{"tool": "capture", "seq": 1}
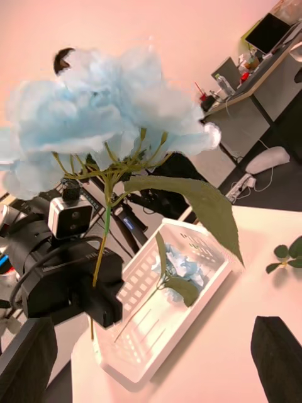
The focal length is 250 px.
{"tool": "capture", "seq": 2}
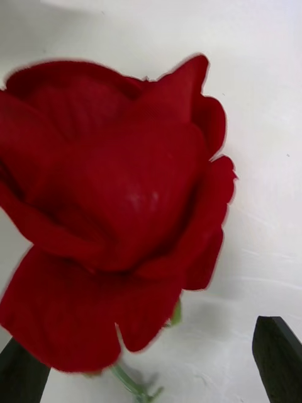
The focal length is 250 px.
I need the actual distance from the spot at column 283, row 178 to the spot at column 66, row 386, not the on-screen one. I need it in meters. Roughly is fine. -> 0.15m
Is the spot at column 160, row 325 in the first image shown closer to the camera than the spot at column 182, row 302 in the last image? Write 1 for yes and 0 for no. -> 0
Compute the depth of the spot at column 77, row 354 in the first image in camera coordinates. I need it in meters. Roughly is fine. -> 0.83m
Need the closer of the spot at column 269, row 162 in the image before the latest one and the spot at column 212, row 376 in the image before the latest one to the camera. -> the spot at column 212, row 376 in the image before the latest one
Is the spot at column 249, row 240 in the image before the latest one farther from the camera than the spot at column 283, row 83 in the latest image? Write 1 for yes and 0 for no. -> 1
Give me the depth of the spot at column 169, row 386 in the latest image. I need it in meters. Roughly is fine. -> 0.12m
